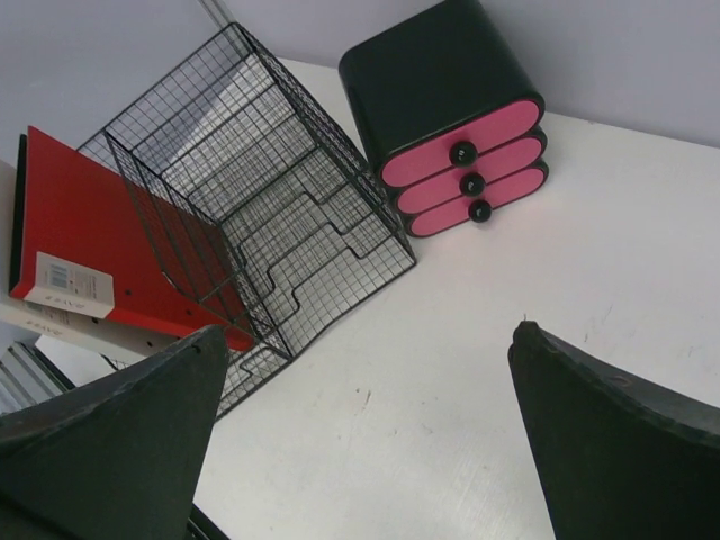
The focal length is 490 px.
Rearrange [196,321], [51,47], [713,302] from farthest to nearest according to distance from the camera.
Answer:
[51,47] > [196,321] > [713,302]

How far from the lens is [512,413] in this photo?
1.746 feet

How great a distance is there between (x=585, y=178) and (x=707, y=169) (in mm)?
134

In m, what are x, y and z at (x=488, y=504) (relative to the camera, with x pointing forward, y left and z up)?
(0.505, -0.135, -0.247)

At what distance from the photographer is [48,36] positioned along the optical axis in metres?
0.761

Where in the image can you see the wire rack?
(268, 214)

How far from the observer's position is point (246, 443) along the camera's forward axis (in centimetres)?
63.6

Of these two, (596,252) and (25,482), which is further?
(596,252)

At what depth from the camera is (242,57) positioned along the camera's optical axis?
3.303 feet

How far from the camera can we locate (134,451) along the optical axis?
9.1 centimetres

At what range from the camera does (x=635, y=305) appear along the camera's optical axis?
1.739 feet

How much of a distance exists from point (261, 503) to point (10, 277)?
375 mm

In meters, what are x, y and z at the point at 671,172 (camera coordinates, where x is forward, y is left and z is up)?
(0.576, -0.377, 0.119)

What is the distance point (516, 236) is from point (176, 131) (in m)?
0.709

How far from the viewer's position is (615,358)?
51.5cm

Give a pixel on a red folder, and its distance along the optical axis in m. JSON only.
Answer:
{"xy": [88, 231], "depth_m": 0.543}

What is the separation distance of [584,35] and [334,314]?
455mm

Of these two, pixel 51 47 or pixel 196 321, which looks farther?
pixel 51 47

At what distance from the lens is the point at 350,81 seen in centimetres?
58.1
